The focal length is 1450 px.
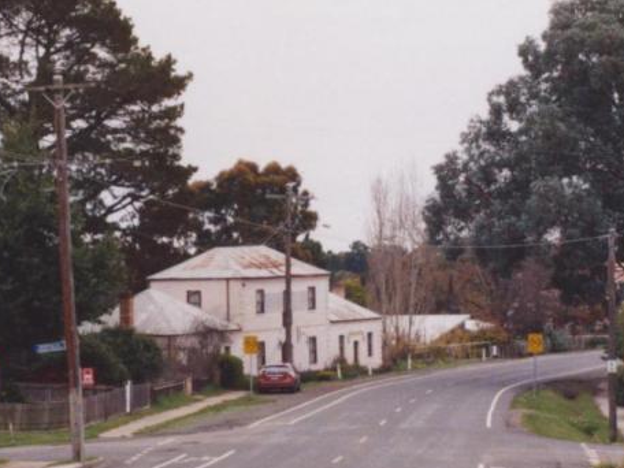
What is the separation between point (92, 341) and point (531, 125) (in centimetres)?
2680

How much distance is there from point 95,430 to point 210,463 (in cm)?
1350

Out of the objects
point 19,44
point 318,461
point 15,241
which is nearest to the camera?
point 318,461

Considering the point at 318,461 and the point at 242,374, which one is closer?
the point at 318,461

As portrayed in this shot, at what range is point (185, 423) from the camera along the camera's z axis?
55.4m

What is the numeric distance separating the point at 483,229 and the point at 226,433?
29.6 meters

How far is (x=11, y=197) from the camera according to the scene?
57451 mm

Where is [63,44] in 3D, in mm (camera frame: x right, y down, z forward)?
(-12815, -9783, 73885)

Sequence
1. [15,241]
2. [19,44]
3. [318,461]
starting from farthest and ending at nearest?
[19,44] > [15,241] > [318,461]

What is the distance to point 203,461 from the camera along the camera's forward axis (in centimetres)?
4056

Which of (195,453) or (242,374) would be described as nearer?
(195,453)

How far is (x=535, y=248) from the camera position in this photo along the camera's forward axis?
2917 inches

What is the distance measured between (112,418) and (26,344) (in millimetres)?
4988

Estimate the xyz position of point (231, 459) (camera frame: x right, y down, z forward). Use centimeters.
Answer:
(-228, 638, 4128)

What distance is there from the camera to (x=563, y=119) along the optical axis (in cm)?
7420

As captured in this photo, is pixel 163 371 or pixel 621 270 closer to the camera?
pixel 163 371

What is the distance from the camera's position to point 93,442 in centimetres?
4868

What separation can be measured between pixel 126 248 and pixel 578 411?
26.7 metres

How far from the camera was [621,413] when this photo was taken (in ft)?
212

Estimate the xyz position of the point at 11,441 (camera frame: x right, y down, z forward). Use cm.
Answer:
(-1029, 712, 4937)

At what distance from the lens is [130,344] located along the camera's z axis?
2485 inches

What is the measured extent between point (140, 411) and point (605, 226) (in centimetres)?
2568

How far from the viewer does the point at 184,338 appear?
234 ft
